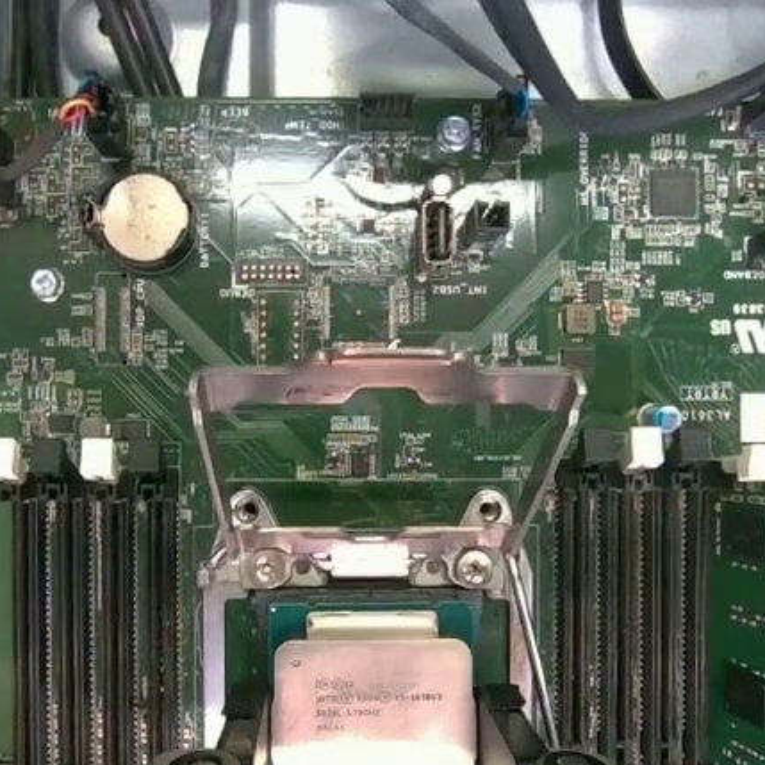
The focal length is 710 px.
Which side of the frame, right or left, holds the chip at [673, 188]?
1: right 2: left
1

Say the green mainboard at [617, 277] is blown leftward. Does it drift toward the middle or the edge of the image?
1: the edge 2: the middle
2

